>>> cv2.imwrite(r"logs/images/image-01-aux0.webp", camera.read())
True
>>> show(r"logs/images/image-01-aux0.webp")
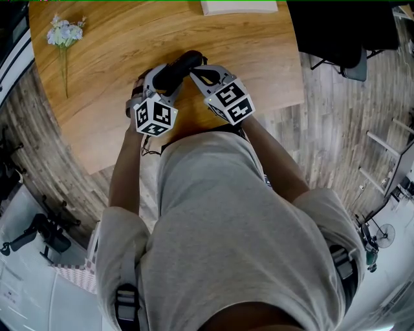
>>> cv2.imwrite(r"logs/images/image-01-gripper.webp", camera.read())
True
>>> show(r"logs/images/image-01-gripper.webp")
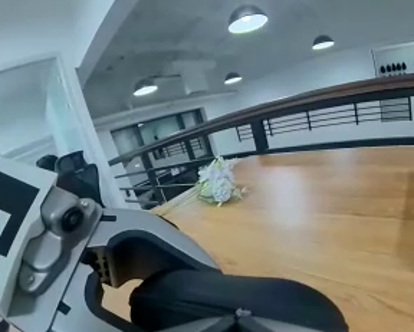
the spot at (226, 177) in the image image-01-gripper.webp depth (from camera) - 53 centimeters
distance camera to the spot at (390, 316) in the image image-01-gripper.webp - 12 centimeters
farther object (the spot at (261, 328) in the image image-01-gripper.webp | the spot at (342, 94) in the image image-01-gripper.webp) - the spot at (342, 94) in the image image-01-gripper.webp
